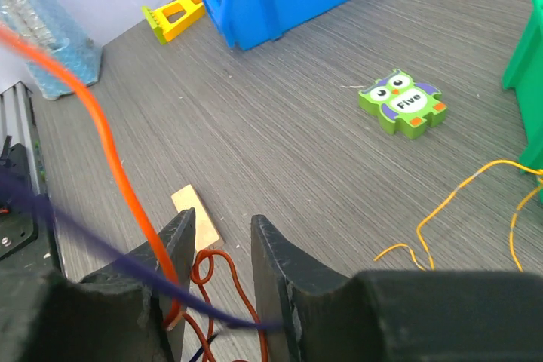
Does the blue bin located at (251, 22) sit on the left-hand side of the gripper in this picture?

Nope.

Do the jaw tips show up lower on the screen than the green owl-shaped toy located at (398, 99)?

Yep.

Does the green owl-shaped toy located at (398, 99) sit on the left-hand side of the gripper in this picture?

Nope.

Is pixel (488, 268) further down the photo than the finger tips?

Yep.

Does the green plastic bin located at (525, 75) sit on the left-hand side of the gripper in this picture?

Nope.

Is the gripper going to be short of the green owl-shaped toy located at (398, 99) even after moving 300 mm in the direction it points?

Nope.

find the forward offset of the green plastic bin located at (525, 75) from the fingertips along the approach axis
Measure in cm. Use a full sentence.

The remaining forward travel before the fingers are even with the green plastic bin located at (525, 75) is 15.5 cm.

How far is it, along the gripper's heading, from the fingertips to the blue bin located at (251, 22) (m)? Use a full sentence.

In the pointing direction, the distance still to close between the jaws and the blue bin located at (251, 22) is 0.344 m.

